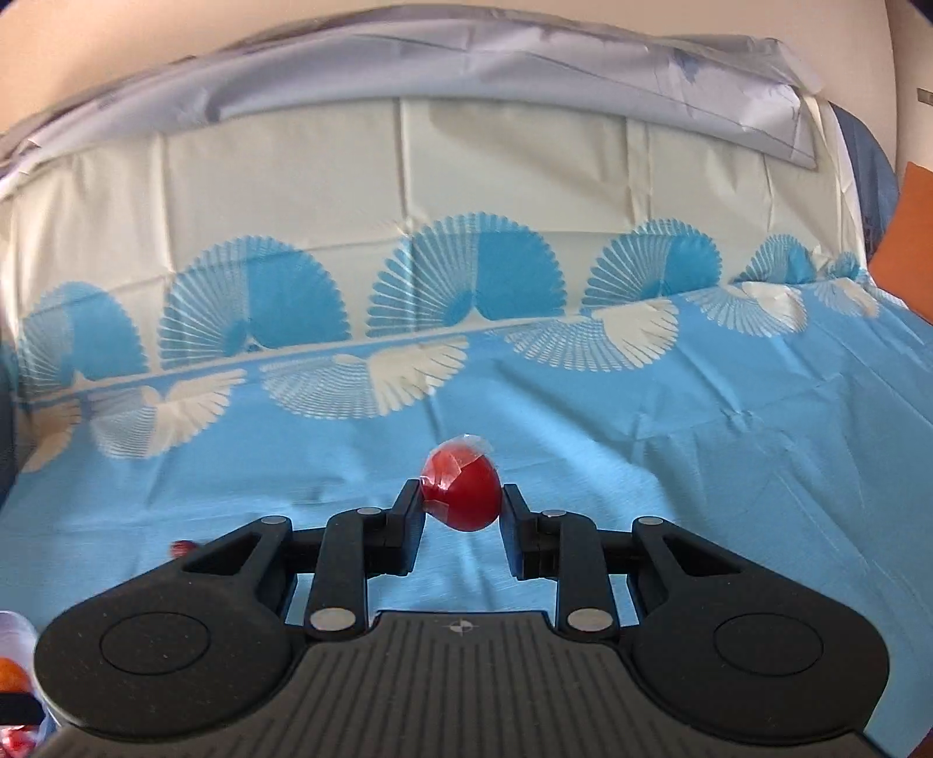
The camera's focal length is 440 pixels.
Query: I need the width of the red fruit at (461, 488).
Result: 2.4 cm
